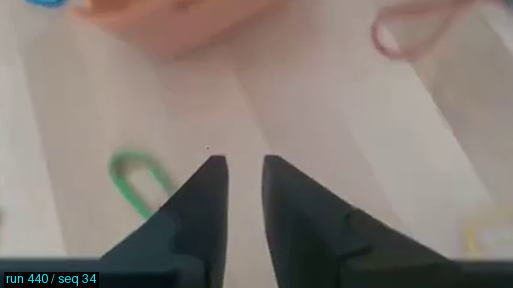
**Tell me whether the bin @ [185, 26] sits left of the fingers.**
yes

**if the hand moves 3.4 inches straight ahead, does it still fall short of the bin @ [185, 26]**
yes

